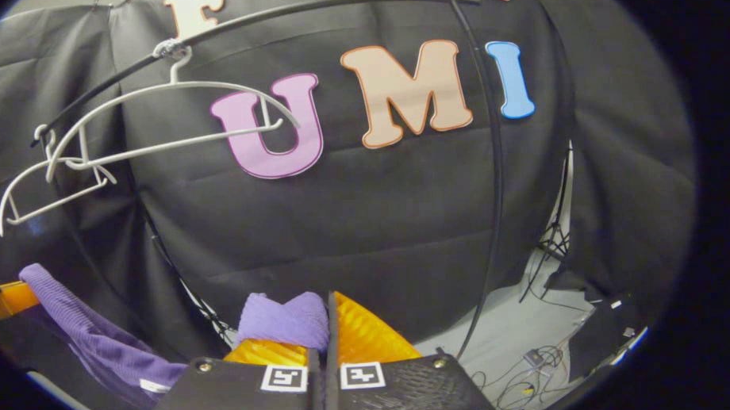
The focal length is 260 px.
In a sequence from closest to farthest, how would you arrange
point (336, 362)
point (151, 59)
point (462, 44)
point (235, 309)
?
point (336, 362) < point (151, 59) < point (462, 44) < point (235, 309)

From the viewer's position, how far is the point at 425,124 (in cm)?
64.6

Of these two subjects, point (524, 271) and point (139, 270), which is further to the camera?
point (524, 271)

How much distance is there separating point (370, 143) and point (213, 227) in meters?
0.53

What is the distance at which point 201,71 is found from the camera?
498 millimetres

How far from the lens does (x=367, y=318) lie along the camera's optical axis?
0.367 feet

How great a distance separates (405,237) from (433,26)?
72.5 cm

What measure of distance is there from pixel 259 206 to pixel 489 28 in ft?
3.26

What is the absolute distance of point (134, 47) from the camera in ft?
1.18

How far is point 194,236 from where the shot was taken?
0.63m

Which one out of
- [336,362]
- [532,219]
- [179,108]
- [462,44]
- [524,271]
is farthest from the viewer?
[524,271]

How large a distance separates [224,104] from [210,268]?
22.37 inches

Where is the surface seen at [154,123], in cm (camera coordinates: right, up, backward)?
(-56.1, 25.0, -47.5)

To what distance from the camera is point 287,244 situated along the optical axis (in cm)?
71.2

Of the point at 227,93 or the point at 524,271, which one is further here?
the point at 524,271

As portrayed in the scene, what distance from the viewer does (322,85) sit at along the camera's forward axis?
0.57 m

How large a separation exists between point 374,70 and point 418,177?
346mm

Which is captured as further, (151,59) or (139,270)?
(139,270)

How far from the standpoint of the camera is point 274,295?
0.76m

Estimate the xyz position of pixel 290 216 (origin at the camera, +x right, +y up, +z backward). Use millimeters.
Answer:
(-206, -39, -687)

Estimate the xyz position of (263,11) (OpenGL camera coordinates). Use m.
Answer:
(-0.125, 0.307, -0.231)

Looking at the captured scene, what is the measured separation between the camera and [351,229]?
72.7 centimetres

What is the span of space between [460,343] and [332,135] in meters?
1.20
